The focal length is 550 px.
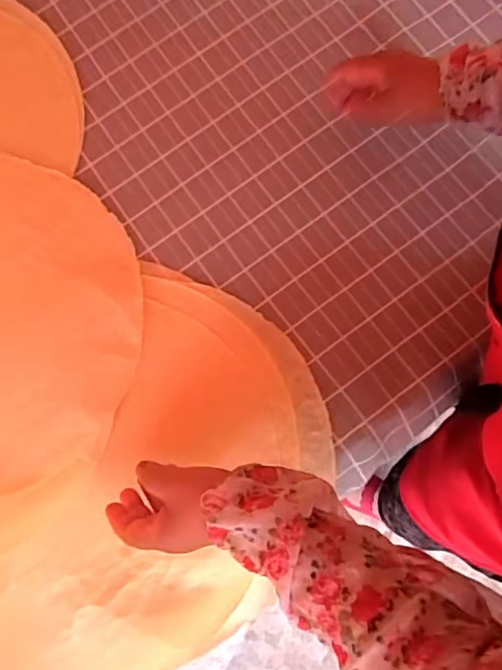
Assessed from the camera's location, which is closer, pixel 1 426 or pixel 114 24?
pixel 1 426

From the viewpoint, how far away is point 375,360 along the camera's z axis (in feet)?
1.826

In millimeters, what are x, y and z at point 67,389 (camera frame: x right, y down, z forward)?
(-178, 52, 553)

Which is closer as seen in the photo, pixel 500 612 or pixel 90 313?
pixel 500 612

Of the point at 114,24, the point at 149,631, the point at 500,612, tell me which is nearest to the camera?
the point at 500,612

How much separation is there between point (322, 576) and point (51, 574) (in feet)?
0.949

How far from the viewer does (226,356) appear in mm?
560

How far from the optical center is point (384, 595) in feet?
1.215

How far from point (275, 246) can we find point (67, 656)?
0.432 meters

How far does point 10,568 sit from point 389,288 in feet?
1.497

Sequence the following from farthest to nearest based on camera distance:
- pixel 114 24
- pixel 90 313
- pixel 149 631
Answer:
pixel 114 24, pixel 90 313, pixel 149 631

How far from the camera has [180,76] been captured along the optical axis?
613mm

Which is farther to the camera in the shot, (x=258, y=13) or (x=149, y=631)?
(x=258, y=13)

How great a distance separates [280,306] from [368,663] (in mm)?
322

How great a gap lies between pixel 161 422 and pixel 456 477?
13.29 inches

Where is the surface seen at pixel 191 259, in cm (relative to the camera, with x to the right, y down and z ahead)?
(-6.1, -8.1, 58.2)

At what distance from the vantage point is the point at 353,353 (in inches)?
22.00

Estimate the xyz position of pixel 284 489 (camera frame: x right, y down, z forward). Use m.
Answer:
(0.026, 0.116, 0.427)

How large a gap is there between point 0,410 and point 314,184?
391 millimetres

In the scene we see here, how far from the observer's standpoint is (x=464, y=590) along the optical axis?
38.9 cm

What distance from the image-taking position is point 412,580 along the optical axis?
0.383 meters

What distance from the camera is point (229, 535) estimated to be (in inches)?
16.17

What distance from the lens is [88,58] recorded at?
621 mm
